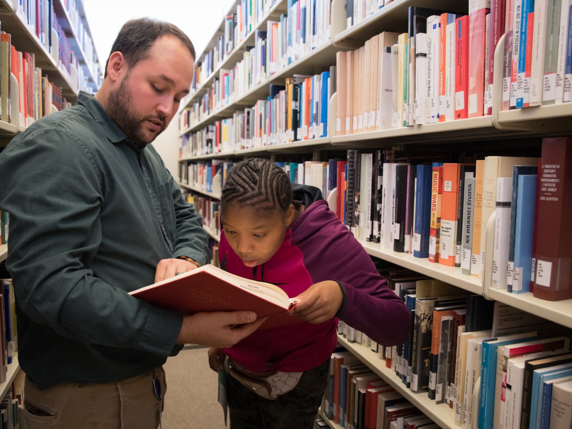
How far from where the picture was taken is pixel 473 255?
3.75 feet

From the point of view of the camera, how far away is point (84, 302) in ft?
2.49

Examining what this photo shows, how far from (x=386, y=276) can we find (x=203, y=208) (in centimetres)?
392

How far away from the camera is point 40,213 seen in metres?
0.76

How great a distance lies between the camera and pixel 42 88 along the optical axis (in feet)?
7.91

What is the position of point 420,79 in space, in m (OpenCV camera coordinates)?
(0.40, -0.40, 1.28)

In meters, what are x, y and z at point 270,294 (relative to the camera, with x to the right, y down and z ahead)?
(-0.03, 0.16, 0.83)

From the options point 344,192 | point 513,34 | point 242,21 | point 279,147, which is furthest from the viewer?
point 242,21

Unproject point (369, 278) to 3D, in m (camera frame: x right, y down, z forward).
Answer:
(0.21, 0.16, 1.09)

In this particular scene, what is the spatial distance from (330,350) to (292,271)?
0.31 metres

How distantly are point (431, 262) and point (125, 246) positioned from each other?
867 mm

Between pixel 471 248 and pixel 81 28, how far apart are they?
4.67 m

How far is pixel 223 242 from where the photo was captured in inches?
51.9

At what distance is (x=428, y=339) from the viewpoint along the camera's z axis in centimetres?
129

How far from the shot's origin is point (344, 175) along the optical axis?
1762 mm

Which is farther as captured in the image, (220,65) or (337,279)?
(220,65)

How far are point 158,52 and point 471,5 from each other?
786 mm

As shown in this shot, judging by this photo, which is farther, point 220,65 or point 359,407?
point 220,65

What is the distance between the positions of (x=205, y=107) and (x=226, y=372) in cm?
439

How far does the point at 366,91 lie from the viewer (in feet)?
5.20

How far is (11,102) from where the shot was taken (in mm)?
1722

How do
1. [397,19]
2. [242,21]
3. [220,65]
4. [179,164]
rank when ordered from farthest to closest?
[179,164]
[220,65]
[242,21]
[397,19]

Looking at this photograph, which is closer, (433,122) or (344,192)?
(433,122)
